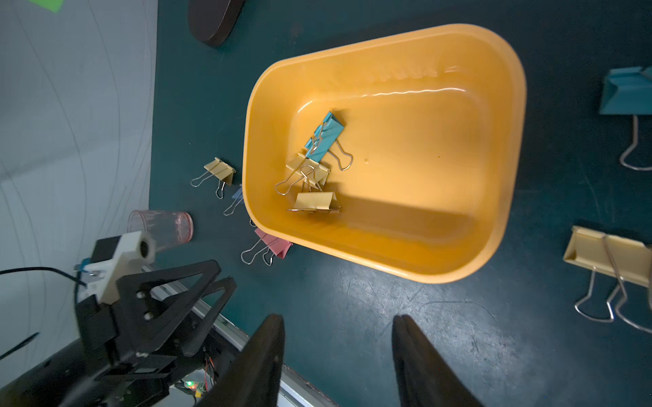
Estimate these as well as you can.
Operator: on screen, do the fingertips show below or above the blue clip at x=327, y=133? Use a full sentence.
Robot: In the photo, the fingertips are below the blue clip at x=327, y=133.
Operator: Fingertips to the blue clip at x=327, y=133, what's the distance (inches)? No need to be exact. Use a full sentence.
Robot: The gap between the jaw tips and the blue clip at x=327, y=133 is about 8 in.
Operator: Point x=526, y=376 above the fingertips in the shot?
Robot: No.
